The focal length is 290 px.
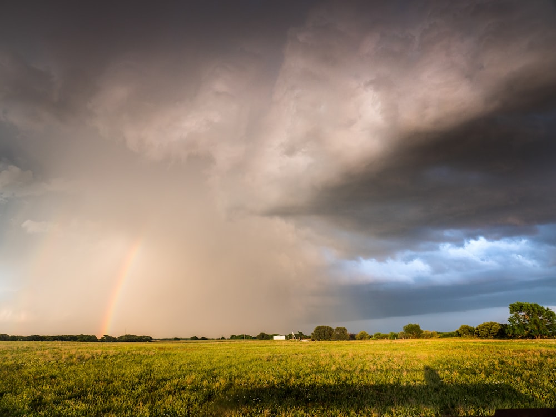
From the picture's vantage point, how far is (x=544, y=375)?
1553cm

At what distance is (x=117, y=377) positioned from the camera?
57.2 ft

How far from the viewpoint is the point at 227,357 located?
30.0m

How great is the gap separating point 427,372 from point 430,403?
27.7 ft

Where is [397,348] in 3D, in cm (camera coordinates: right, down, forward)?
(1810, 2131, 4419)

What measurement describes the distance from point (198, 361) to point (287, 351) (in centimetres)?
1744

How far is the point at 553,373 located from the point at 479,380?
484 centimetres

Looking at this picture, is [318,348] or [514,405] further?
[318,348]

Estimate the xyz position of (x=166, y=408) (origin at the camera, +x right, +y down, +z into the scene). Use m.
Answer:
(-4.33, 7.78, 11.30)

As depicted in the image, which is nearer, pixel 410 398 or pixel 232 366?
pixel 410 398

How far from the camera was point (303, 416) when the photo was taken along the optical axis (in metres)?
10.1

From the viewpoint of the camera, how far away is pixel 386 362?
2375 centimetres

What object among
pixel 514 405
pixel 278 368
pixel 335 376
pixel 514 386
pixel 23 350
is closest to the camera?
pixel 514 405

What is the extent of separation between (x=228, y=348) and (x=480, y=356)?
1492 inches

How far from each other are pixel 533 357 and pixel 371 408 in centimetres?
2209

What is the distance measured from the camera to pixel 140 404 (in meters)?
11.7

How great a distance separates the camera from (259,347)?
54.6m

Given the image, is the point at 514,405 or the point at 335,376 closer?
the point at 514,405

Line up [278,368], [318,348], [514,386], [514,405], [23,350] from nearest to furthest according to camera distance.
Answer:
[514,405]
[514,386]
[278,368]
[23,350]
[318,348]

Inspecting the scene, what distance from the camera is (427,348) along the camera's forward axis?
41688 millimetres

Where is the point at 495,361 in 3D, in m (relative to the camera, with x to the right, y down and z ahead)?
(15.89, 11.21, 21.31)

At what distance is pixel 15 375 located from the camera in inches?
680

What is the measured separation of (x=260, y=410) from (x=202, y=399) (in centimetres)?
319
